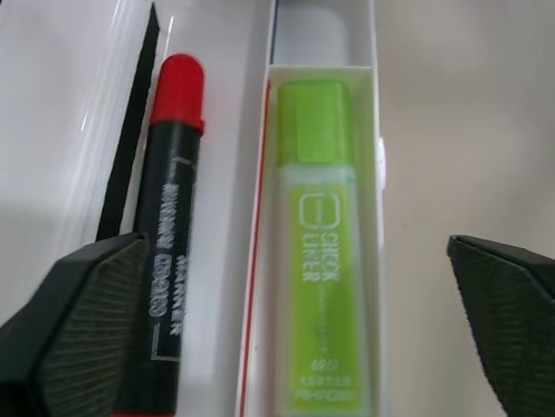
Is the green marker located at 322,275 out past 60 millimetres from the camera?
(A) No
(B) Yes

(B) Yes

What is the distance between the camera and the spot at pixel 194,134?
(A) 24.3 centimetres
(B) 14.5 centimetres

(B) 14.5 centimetres

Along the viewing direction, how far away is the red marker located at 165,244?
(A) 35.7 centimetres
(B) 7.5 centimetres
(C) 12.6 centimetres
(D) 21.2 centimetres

(C) 12.6 centimetres

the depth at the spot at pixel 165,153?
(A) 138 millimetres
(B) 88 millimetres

(A) 138 millimetres

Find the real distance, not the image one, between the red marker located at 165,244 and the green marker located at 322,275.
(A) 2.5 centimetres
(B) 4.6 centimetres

(B) 4.6 centimetres

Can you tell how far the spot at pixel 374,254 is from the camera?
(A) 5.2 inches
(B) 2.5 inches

(A) 5.2 inches

